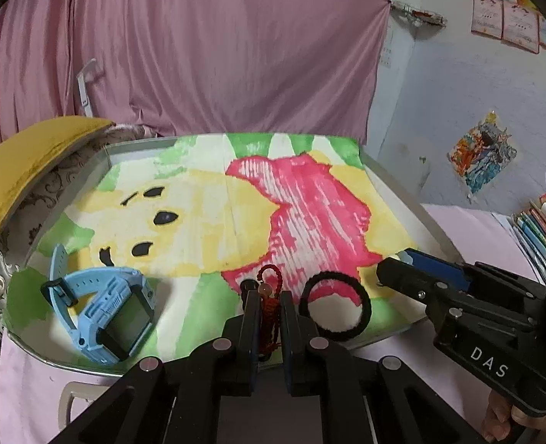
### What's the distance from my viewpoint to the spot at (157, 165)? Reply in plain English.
Around 9.9 inches.

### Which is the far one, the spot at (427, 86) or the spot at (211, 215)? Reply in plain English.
I'd go with the spot at (427, 86).

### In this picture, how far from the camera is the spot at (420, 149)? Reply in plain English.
42.9 inches from the camera.

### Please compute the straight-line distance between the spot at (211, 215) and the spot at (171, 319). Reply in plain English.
Somewhere around 4.0 inches.

